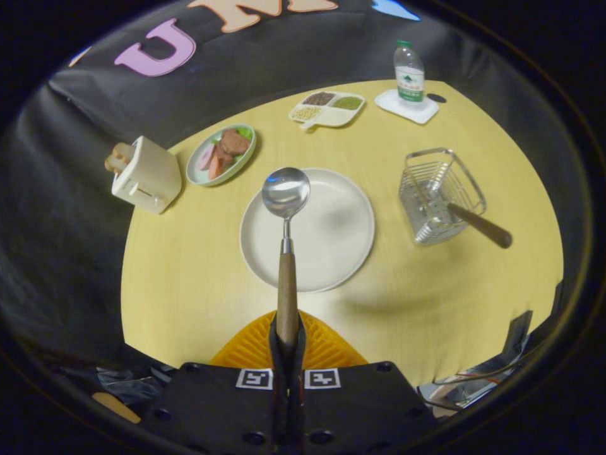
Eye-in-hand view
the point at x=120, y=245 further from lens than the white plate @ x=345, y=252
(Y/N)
Y.
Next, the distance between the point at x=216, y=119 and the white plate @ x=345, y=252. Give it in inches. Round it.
They're about 31 inches apart.
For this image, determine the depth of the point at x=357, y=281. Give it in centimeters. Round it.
27 centimeters or so.
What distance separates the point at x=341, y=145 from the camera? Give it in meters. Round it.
Somewhere near 0.38 meters.
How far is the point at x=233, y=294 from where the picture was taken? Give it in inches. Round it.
12 inches.
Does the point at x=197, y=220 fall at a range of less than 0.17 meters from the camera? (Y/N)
N.
